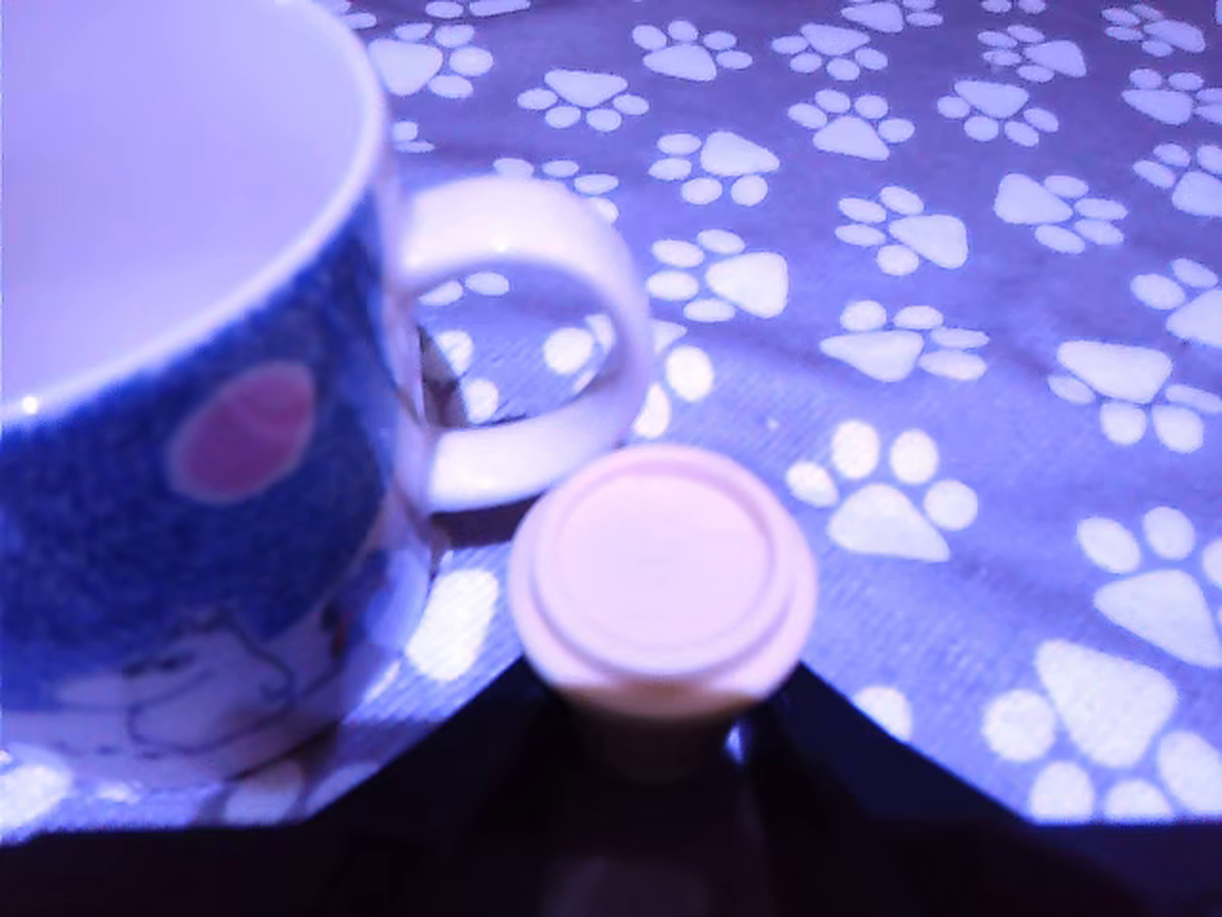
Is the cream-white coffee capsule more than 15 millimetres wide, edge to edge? yes
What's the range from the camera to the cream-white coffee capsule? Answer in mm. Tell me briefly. About 89 millimetres.
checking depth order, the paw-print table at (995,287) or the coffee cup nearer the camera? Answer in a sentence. I'd say the coffee cup.
